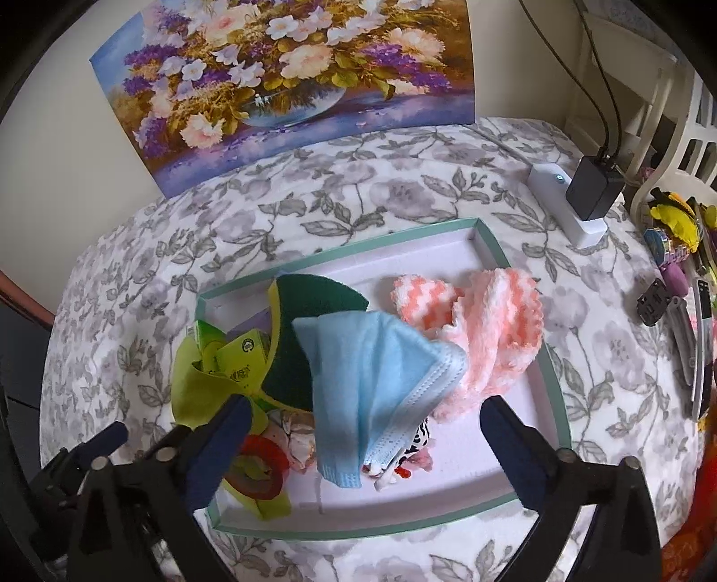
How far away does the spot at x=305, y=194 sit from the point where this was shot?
12.6 inches.

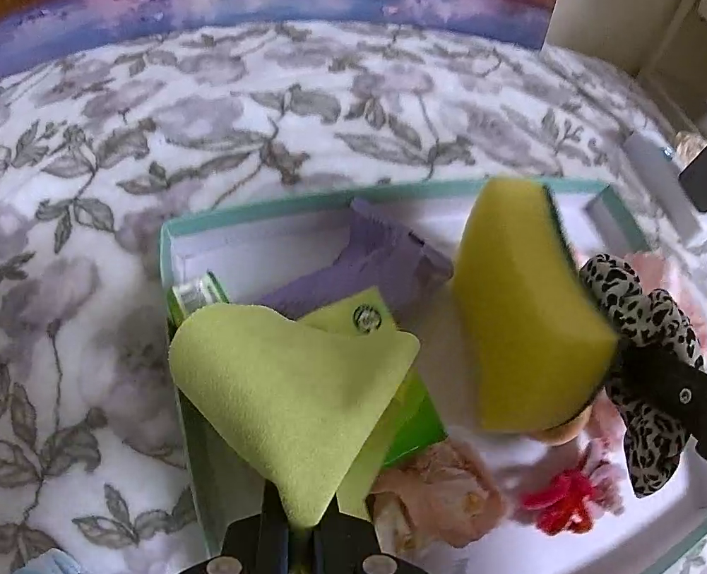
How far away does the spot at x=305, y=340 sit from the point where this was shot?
4.8 inches.

